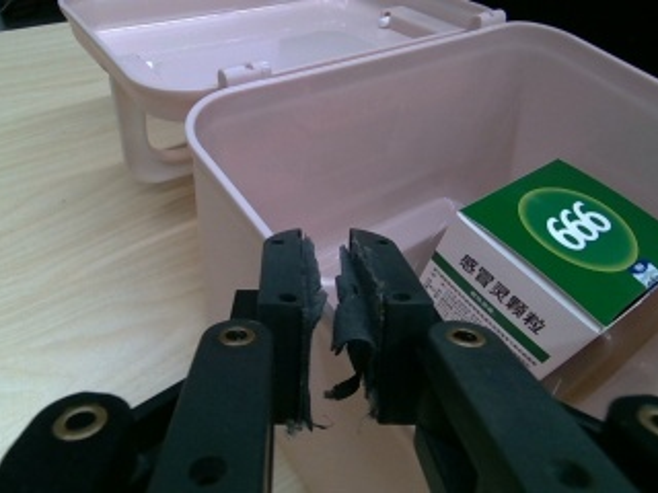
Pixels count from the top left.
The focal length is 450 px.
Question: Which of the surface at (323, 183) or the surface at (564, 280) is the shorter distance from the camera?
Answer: the surface at (564, 280)

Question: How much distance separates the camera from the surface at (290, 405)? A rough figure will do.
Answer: about 8 centimetres

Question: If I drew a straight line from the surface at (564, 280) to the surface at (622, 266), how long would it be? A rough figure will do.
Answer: about 3 centimetres

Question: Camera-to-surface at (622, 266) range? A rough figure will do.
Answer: about 21 centimetres

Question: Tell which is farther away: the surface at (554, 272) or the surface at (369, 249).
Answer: the surface at (554, 272)

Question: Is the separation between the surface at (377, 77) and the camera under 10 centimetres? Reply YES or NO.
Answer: NO

